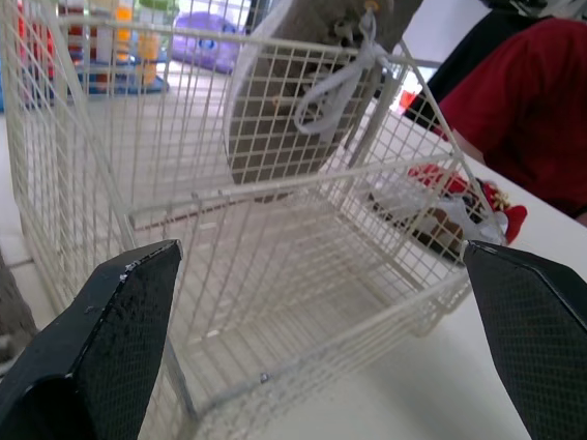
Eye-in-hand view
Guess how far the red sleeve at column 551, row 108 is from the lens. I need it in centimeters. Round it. Around 86cm
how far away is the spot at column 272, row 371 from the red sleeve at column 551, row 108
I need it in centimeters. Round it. Around 95cm
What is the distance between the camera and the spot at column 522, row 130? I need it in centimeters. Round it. Around 90cm
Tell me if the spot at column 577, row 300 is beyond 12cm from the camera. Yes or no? No
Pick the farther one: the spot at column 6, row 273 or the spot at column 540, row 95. The spot at column 540, row 95
